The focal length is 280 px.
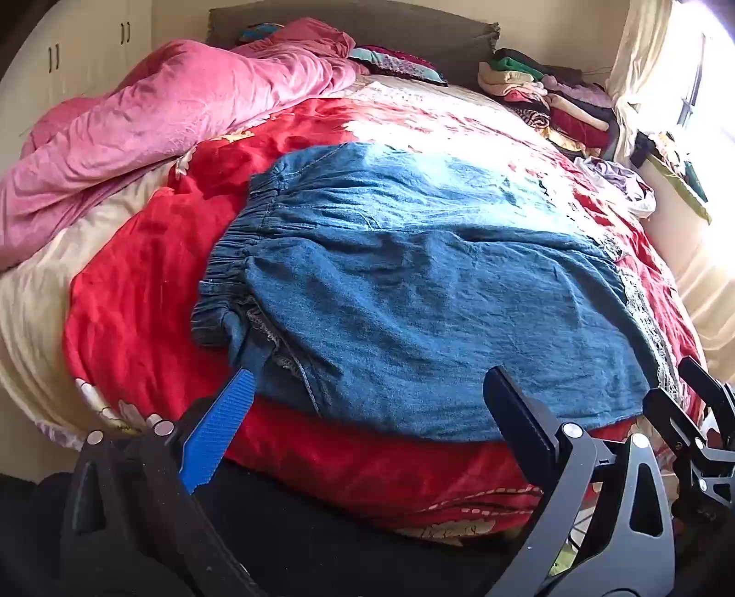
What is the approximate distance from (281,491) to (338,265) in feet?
0.534

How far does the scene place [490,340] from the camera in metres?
0.191

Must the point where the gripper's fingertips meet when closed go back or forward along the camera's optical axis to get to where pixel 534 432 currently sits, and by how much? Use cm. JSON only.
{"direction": "back", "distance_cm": 6.4}

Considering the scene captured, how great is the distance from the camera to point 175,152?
0.341 meters

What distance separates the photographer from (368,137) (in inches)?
14.25

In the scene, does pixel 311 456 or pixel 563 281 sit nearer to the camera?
pixel 311 456

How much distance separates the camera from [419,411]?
15.2 cm

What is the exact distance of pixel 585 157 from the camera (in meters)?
1.276

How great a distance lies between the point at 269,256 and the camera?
0.184m

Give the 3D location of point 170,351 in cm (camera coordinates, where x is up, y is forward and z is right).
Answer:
(-4.2, 16.4, -14.0)

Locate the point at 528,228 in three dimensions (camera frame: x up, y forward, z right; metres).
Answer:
(0.074, 0.281, 0.186)

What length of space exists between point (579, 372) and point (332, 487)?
0.206 m

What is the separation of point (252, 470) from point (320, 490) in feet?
0.150

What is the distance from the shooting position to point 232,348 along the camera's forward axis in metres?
0.153

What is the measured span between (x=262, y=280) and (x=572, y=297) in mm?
267

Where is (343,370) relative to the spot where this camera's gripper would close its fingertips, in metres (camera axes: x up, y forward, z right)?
(-0.008, 0.022, -0.013)

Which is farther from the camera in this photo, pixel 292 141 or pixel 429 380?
pixel 292 141

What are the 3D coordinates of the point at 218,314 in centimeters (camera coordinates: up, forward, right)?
(-1.4, 16.2, -9.4)

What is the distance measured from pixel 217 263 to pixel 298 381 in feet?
0.345

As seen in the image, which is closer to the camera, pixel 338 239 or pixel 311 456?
pixel 311 456

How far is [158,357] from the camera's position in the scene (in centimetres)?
15.9

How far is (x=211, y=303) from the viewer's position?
0.168 metres

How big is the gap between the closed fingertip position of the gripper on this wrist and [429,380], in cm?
5.5

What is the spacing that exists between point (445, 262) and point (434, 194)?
0.399 ft

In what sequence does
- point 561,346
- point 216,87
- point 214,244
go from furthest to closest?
point 216,87, point 214,244, point 561,346

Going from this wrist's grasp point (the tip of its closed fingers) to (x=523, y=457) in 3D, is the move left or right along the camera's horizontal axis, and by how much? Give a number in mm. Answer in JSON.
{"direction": "right", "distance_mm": 50}

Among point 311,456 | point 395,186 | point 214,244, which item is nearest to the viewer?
point 311,456
